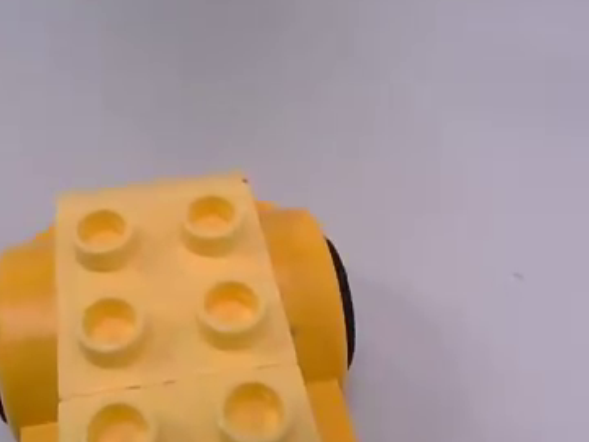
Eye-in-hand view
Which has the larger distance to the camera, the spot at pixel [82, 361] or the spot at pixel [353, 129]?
spot at pixel [353, 129]
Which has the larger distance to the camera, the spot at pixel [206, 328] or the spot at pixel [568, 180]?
spot at pixel [568, 180]
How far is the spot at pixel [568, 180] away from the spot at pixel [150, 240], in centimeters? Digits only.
11.8
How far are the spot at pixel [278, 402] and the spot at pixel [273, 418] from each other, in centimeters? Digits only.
0.2
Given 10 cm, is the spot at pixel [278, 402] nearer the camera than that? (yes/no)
Yes
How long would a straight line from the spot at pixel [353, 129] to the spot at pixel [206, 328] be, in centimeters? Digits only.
10.7
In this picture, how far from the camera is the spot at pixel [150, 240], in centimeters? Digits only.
9.4
